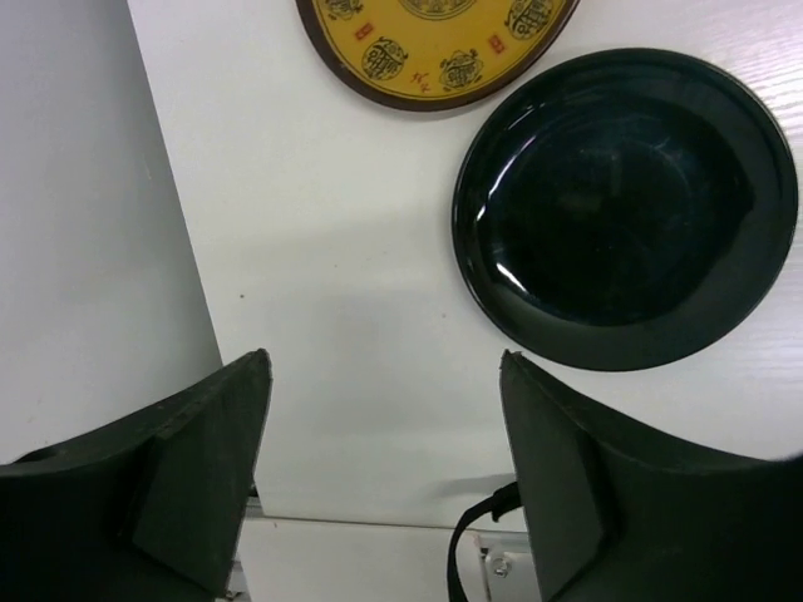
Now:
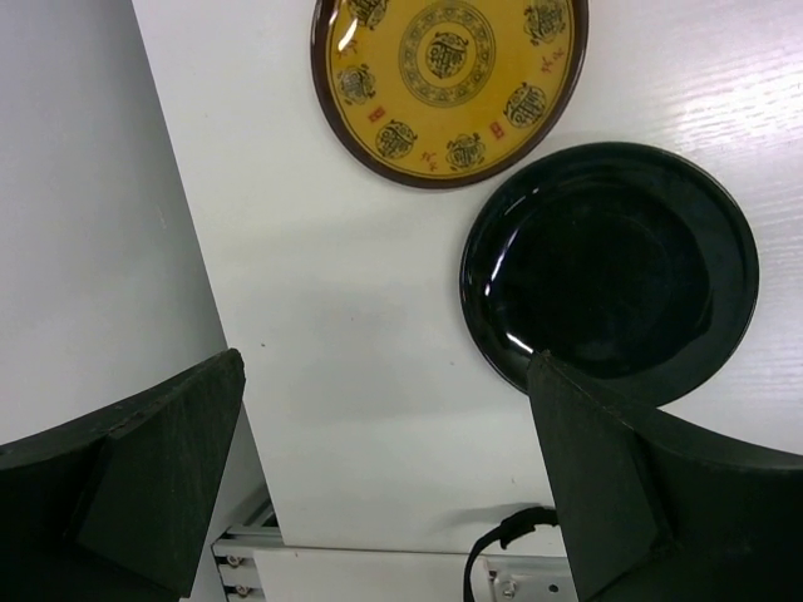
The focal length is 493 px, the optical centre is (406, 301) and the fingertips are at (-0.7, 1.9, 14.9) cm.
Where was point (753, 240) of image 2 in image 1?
[793, 166]
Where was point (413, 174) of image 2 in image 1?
[402, 96]
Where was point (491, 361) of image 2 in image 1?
[483, 306]
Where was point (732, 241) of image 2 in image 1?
[768, 166]
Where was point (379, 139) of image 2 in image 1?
[366, 59]
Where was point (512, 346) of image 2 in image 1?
[504, 281]
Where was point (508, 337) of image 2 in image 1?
[500, 270]
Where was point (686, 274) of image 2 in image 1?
[711, 208]
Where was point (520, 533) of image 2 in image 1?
[512, 507]
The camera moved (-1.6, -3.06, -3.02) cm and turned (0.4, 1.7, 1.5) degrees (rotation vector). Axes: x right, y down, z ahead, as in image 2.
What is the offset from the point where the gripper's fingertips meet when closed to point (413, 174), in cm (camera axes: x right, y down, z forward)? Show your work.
Match in image 1: (402, 96)
Lens distortion: small
Corrected for the turn = (402, 96) rotated by (-0.4, -1.7, -1.5) degrees = (382, 100)
Parallax in y = 100 - 174 = -74 px
Pixels from centre = 100 - 301 = -201 px
Depth = (focal length × move down - pixels from centre × move ahead) / parallax = (493 × (-3.06) - (-201) × (-3.02)) / (-74) = (-1508.58 - 607.02) / (-74) = -2115.6 / (-74) = 28.6 cm
Right of the camera = (x - centre x) × depth / focal length = (413 - 406) × 28.6 / 493 = 0.4 cm
Down from the camera = (y - centre y) × depth / focal length = (174 - 301) × 28.6 / 493 = -7.4 cm
Offset = (right, down, depth) - fingertips = (0.4, -7.4, 28.6) - (-0.7, 1.9, 14.9) = (1.1, -9.3, 13.7) cm
If I closed now, would that point be between the fingertips? no
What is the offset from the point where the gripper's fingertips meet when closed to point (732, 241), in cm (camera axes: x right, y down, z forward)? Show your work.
Match in image 1: (768, 166)
Lens distortion: small
Corrected for the turn = (768, 166) rotated by (-0.4, -1.7, -1.5) degrees = (742, 163)
Parallax in y = 163 - 241 = -78 px
Pixels from centre = 163 - 301 = -138 px
Depth = (focal length × move down - pixels from centre × move ahead) / parallax = (493 × (-3.06) - (-138) × (-3.02)) / (-78) = (-1508.58 - 416.76) / (-78) = -1925.34 / (-78) = 24.7 cm
Right of the camera ≈ 16.5 cm
Down from the camera ≈ -3.0 cm
Offset = (right, down, depth) - fingertips = (16.5, -3.0, 24.7) - (-0.7, 1.9, 14.9) = (17.2, -4.9, 9.8) cm
If I closed now, would that point be between the fingertips? no
